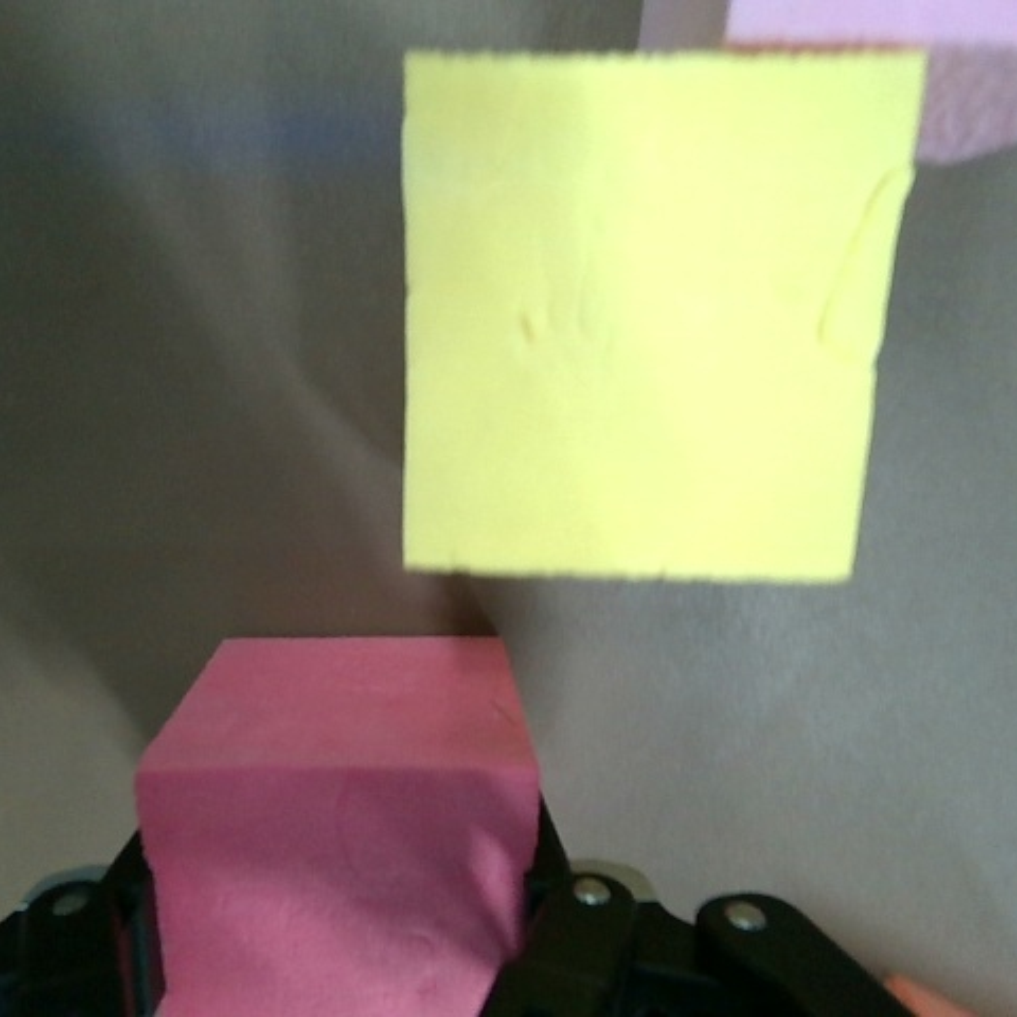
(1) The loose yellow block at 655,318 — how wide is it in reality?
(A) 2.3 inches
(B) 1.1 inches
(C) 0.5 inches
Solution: (A)
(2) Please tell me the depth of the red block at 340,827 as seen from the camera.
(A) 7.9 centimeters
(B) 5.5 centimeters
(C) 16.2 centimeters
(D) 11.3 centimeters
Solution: (D)
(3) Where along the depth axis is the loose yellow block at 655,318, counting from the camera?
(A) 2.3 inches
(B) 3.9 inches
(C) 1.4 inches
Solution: (B)
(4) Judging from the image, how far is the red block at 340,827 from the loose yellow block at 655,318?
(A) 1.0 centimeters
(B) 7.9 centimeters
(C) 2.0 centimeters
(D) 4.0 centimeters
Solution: (B)
